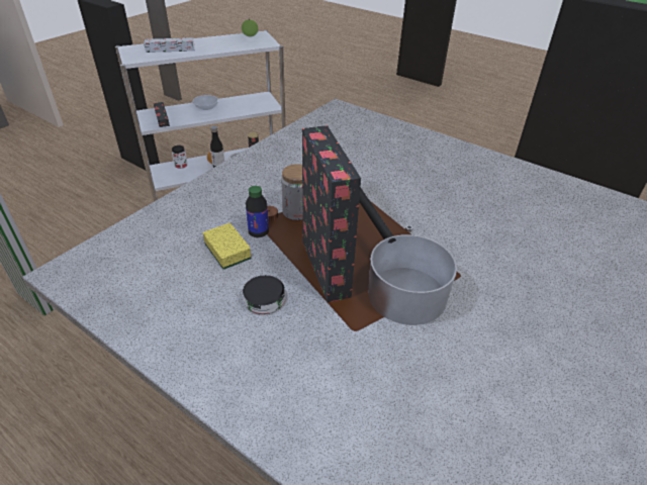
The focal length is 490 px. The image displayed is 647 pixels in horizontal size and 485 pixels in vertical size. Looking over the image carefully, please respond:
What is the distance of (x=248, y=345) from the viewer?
937 millimetres

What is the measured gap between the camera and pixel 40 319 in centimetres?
210.4

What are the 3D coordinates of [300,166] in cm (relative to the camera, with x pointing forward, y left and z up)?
(119.6, 5.5, 18.5)

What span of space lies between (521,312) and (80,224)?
232.5 centimetres

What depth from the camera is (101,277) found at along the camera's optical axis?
3.499ft

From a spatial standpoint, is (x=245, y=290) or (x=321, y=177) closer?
(x=321, y=177)

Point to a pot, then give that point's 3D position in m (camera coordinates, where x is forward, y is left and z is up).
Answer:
(408, 273), at (1.089, -0.188, -0.068)

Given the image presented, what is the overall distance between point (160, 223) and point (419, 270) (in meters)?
0.63

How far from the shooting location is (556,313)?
39.88 inches

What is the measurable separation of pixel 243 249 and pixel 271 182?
1.063ft

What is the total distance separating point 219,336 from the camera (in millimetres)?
950

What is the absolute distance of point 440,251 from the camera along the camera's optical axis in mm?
1030

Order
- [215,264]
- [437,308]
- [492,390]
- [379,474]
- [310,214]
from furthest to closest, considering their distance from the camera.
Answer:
[215,264] > [310,214] > [437,308] > [492,390] > [379,474]

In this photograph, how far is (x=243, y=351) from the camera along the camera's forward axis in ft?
3.04

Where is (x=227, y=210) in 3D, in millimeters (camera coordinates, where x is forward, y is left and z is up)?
(1258, 243, 81)

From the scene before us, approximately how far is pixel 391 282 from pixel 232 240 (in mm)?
368

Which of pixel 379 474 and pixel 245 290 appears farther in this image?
pixel 245 290

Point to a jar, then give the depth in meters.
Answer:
(292, 192), 1.171 meters

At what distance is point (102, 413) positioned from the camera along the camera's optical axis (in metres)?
1.78

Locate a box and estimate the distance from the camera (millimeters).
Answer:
[330,211], 875 millimeters

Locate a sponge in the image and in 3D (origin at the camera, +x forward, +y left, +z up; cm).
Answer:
(226, 246), at (110.0, 21.5, -0.8)
